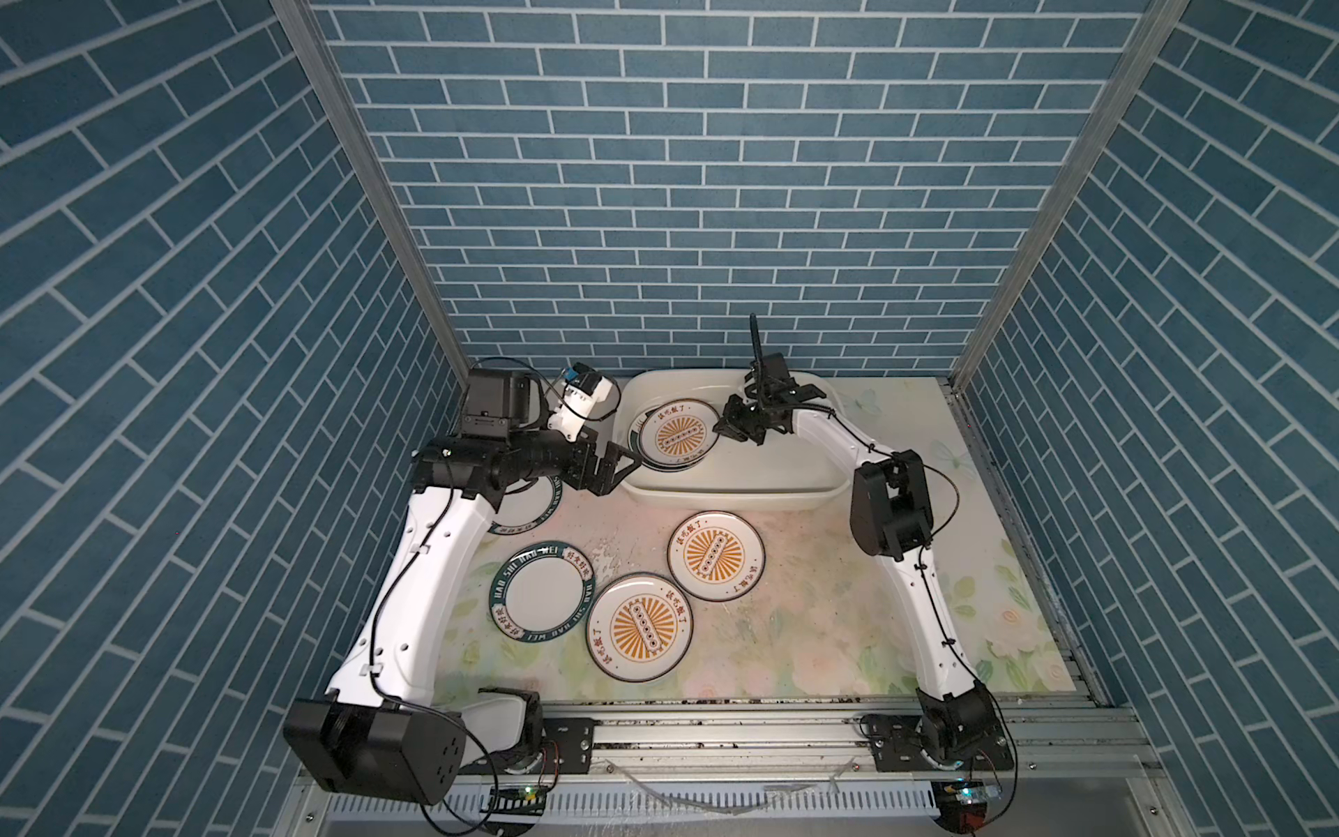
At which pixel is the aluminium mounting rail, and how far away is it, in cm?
(1056, 741), 77.2 cm
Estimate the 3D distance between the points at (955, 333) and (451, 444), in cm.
109.4
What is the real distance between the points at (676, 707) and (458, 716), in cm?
43.4
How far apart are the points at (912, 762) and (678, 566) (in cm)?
45.3
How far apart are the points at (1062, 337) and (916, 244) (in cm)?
31.2
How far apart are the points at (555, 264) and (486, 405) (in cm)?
57.5
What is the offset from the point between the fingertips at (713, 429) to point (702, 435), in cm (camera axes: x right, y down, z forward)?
-2.3, 1.3, 1.0
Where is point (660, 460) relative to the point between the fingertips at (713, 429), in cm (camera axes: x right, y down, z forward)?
-10.9, 6.3, -2.1
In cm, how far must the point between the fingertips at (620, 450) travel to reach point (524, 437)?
16.1
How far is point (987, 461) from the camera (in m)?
1.156
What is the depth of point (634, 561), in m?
0.942
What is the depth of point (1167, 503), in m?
0.723
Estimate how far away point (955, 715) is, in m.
0.659
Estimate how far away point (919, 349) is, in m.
1.211
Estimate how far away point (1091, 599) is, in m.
0.864
